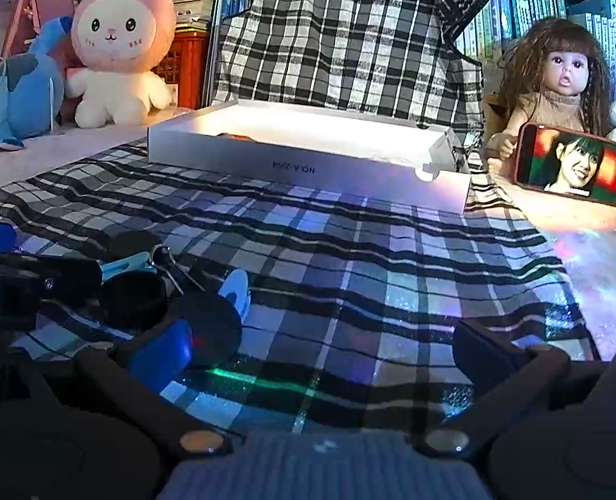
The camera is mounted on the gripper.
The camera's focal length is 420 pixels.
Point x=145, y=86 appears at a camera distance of 56.9 cm.
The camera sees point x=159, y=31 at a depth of 51.5 cm.
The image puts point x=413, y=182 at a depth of 33.1 cm.
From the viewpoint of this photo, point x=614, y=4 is 44.3 cm away.
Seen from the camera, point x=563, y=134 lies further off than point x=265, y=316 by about 21.1 cm.
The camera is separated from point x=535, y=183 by 43.2 cm.
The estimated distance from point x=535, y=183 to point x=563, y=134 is 6.9 cm.
